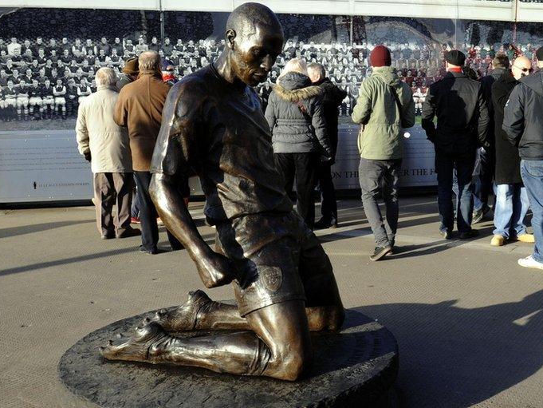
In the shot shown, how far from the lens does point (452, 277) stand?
622 centimetres

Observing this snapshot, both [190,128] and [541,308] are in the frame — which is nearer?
[190,128]

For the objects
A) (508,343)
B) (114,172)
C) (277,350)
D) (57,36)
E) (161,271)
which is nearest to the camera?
(277,350)

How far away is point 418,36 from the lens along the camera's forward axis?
1102 centimetres

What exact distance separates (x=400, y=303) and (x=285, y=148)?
9.04ft

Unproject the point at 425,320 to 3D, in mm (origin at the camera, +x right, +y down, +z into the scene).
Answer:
(1077, 815, 5059)

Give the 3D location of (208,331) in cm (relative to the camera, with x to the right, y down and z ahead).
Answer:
(-35, 71, 402)

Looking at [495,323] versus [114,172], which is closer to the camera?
[495,323]

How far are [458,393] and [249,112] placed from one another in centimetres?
186

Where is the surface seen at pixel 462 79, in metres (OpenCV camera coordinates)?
(2.00, -1.30, 7.56)

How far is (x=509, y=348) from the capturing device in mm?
4489

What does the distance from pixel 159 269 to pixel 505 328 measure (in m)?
3.29

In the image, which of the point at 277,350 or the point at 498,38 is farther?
the point at 498,38

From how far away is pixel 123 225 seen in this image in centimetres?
827

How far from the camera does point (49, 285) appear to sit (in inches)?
250

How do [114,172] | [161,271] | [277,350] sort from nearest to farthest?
1. [277,350]
2. [161,271]
3. [114,172]

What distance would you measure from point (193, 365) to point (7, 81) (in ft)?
25.3

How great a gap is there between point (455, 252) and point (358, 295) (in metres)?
1.85

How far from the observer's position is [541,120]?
248 inches

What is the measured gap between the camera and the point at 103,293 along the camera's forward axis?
604 centimetres

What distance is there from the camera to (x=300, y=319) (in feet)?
11.2

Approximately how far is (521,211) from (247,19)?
526 centimetres

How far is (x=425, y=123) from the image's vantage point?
7721 mm
